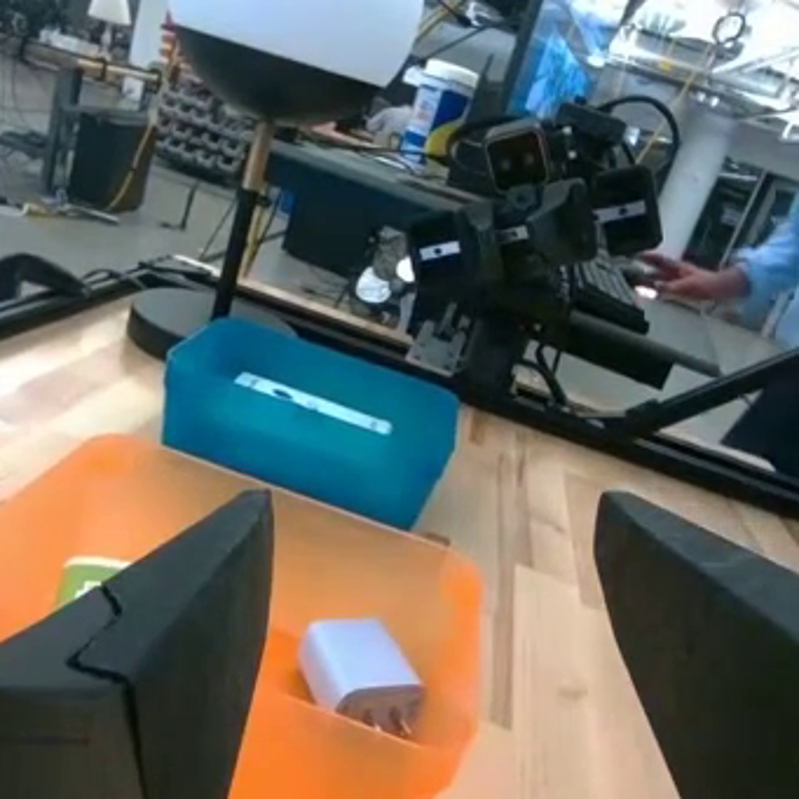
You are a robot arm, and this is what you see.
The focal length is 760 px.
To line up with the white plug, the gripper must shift left.
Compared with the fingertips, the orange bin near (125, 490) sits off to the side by 123 mm to the left.
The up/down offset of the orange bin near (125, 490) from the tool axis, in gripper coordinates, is 105 mm down.
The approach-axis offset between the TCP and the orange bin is 213 mm.
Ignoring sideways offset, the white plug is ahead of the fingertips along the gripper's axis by 147 mm.
